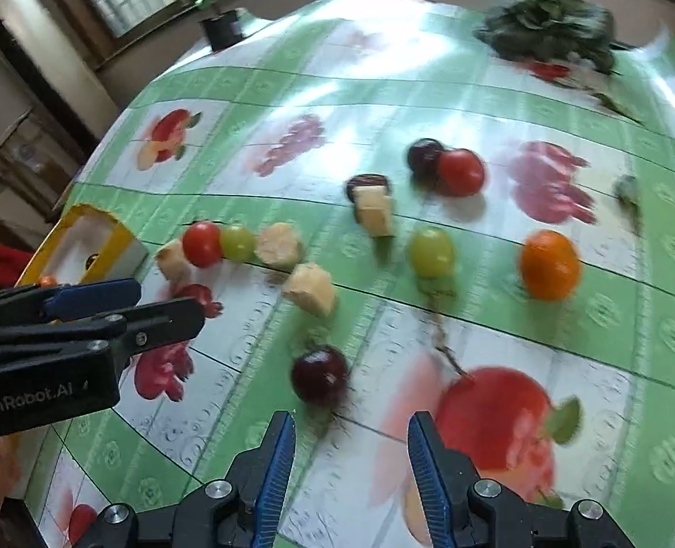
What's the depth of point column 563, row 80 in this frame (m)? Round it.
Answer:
0.28
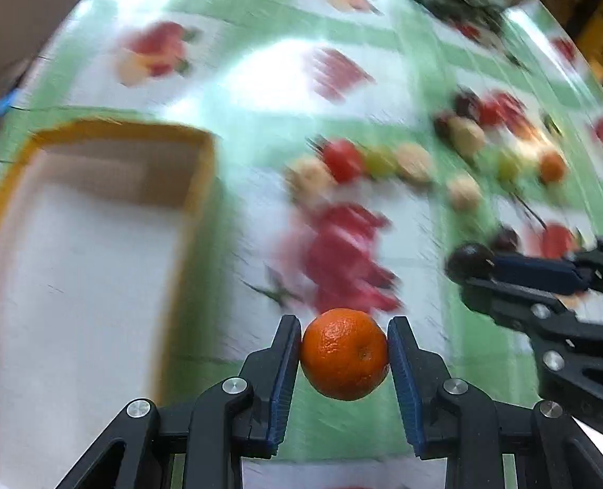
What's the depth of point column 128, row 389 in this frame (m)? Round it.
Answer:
0.16
